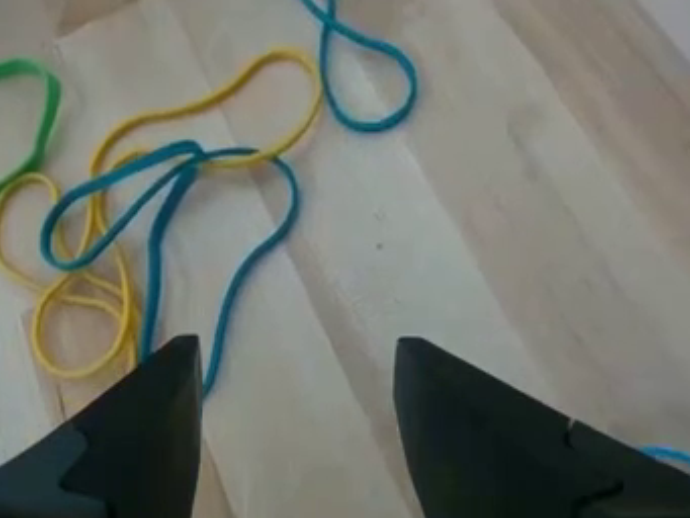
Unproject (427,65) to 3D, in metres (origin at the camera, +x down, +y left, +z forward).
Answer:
(-0.059, -0.025, 0.206)

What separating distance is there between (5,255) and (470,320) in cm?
14.8

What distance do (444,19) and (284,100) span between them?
5.5cm

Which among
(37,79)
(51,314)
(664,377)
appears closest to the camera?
(664,377)

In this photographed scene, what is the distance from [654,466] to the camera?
0.070m

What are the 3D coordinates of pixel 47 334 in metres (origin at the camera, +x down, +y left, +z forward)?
(0.024, 0.093, 0.195)

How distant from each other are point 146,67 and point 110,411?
0.563 ft

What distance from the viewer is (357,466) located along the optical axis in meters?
0.177

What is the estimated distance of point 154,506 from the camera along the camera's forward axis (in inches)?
2.76

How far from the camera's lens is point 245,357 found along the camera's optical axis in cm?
18.7

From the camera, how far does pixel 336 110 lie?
0.670ft

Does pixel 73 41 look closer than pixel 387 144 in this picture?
No

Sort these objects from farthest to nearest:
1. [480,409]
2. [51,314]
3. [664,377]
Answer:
[51,314] → [664,377] → [480,409]

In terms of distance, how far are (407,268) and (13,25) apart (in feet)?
0.569

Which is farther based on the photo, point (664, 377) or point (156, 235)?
point (156, 235)

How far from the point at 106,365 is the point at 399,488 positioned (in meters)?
0.091

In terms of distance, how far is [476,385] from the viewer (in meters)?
0.090

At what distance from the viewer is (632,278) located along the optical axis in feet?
0.602

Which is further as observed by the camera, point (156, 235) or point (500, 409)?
point (156, 235)

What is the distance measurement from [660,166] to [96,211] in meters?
0.165

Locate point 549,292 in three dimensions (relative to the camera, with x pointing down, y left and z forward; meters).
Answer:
(0.009, -0.053, 0.184)

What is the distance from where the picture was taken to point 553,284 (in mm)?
185

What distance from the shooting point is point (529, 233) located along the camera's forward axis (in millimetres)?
189
